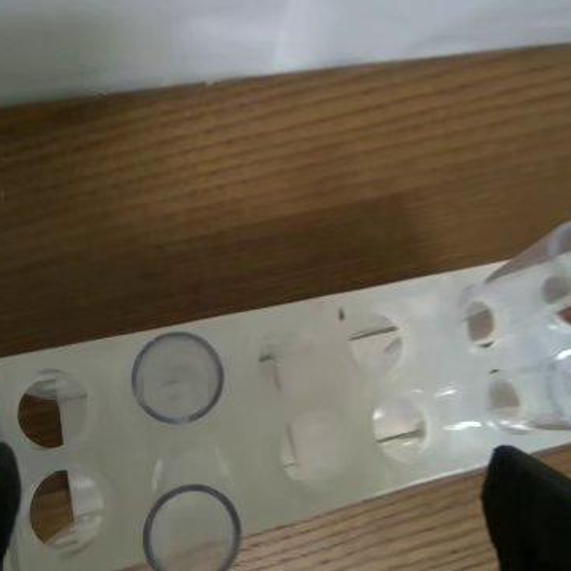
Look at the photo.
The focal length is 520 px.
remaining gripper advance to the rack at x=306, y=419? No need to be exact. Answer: Approx. 0.04 m.
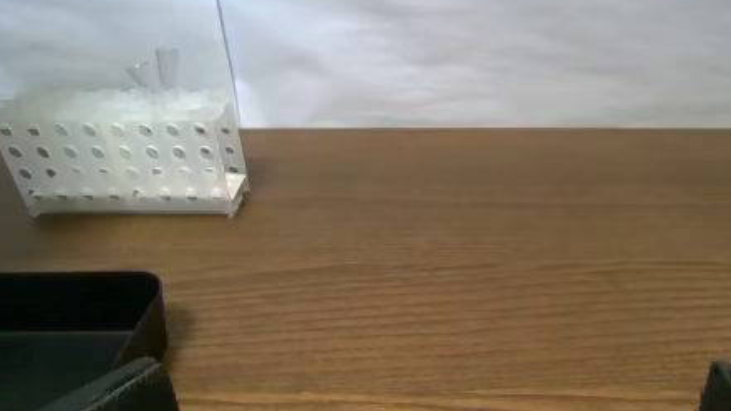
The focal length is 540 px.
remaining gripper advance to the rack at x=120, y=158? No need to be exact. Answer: Approx. 0.34 m.
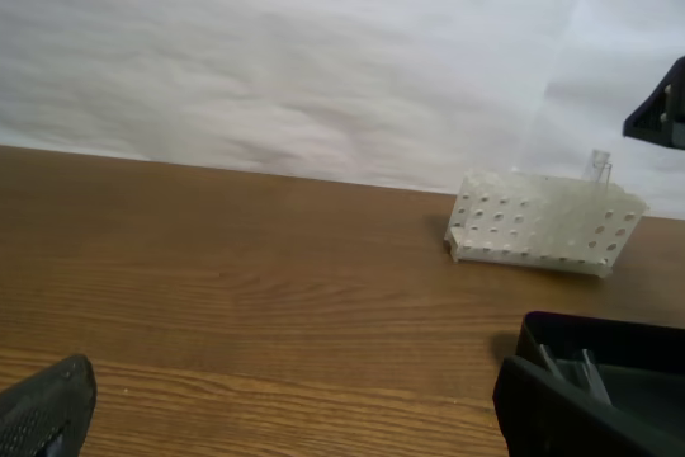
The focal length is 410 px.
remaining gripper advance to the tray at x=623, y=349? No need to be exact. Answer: Approx. 0.20 m.
